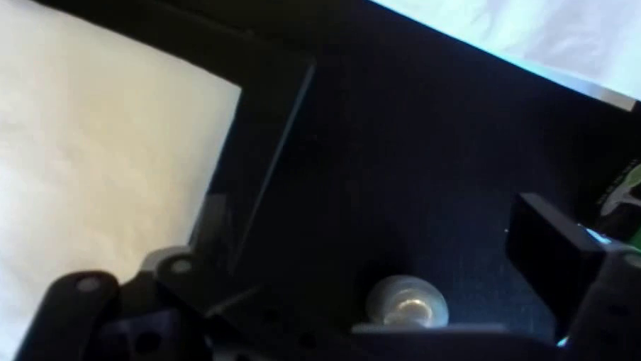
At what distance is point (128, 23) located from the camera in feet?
0.67

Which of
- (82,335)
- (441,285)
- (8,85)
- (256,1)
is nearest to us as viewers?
(82,335)

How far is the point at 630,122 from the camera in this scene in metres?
0.29

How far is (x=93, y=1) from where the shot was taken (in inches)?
7.91

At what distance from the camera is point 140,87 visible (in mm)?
161

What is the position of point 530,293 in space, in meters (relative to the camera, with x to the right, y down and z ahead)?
(0.116, 0.062, 0.306)

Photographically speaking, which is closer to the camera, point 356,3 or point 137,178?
point 137,178

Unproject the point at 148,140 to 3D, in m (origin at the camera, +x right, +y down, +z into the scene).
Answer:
(-0.056, -0.013, 0.164)

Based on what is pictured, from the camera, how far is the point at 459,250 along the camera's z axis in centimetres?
29.3

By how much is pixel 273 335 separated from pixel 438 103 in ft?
0.68

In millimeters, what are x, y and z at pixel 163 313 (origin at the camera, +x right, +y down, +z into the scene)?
(-34, 28, 111)

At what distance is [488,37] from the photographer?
0.26 meters

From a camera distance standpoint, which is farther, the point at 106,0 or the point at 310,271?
the point at 310,271

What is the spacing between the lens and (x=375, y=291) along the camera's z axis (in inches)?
10.90

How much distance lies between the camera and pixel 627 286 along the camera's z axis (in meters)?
0.11

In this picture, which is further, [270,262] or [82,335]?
[270,262]

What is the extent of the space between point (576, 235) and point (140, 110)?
0.423ft

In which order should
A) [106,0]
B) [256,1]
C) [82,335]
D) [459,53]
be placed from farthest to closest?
[459,53] > [256,1] > [106,0] > [82,335]

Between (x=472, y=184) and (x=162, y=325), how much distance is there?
0.688 feet

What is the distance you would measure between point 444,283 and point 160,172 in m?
0.19

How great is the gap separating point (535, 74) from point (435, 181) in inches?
2.98

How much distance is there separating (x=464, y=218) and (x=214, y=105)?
171 millimetres

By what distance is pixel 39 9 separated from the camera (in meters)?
0.15
